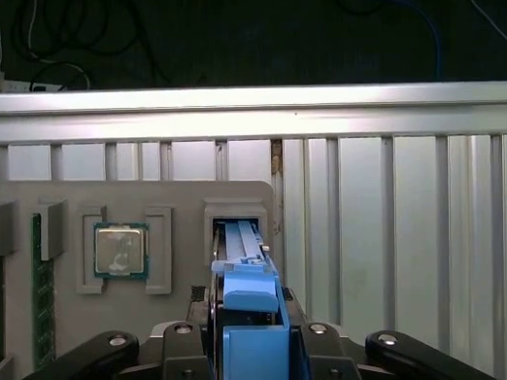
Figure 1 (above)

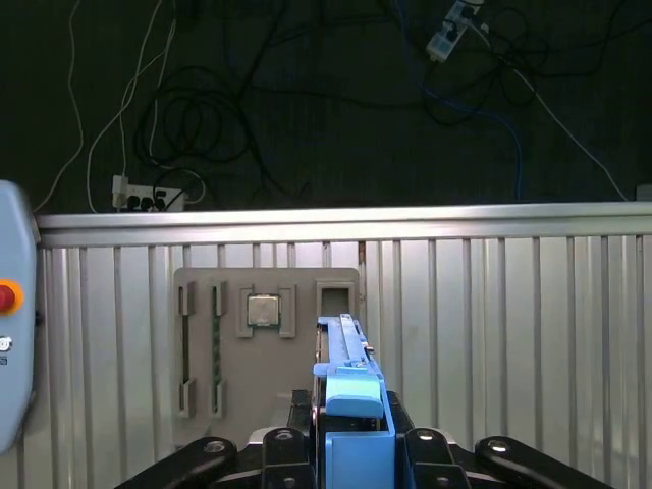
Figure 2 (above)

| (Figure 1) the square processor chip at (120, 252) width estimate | 3.6 centimetres |
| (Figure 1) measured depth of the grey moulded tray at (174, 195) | 26.6 centimetres |
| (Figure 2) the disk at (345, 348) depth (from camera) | 17.6 centimetres |
